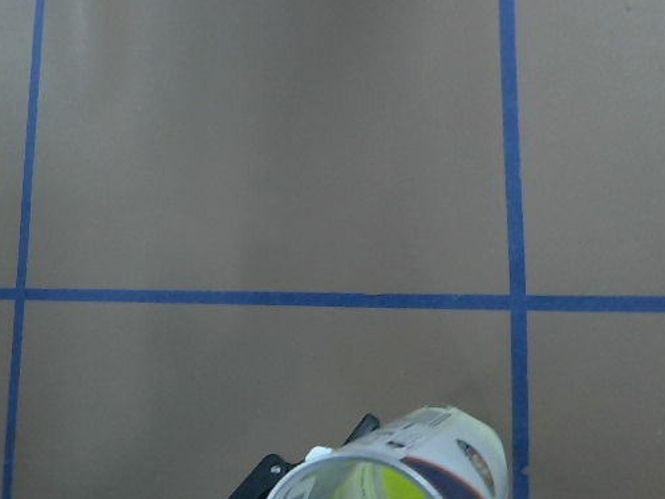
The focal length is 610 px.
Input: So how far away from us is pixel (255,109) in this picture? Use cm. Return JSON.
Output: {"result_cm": 46.4}
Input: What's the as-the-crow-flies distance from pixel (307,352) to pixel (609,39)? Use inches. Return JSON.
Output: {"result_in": 11.4}
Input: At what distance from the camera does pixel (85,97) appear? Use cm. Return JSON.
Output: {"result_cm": 50.9}
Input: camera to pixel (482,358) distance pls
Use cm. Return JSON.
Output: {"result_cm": 40.7}
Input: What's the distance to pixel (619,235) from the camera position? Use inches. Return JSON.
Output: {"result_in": 15.3}
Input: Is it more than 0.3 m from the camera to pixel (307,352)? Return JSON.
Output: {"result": true}
